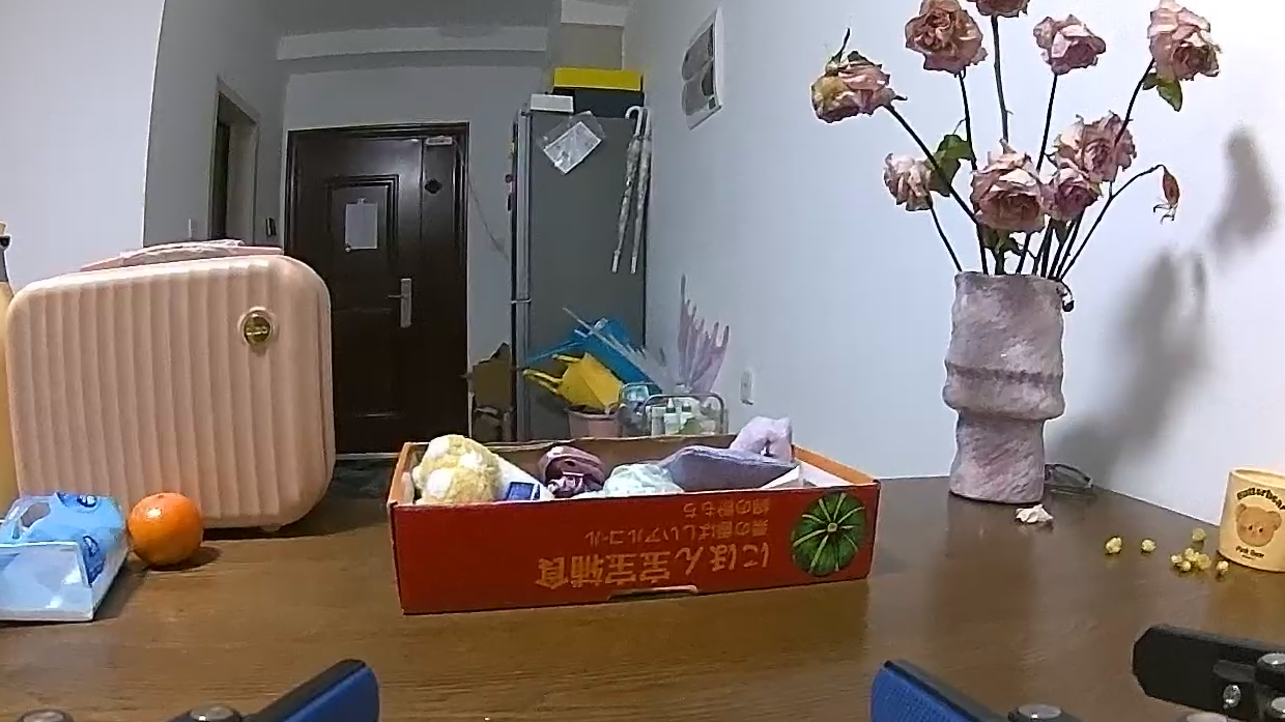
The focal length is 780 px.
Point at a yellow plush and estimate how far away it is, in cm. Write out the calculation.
Location: (461, 469)
Edges: (415, 469), (498, 469)
Apparent size = 498 - 415 = 83 px
Physical size ≈ 6.4 cm
Depth = focal length * physical size / apparent size = 780 * 6.4 / 83 = 60.1 cm
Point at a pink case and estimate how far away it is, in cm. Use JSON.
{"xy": [178, 366], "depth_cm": 56.1}
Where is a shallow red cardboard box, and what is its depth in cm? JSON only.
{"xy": [461, 558], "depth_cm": 46.2}
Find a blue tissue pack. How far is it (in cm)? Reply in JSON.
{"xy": [52, 558], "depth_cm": 39.8}
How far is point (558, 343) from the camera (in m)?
3.193
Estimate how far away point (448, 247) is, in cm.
471.0
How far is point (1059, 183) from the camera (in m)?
0.604
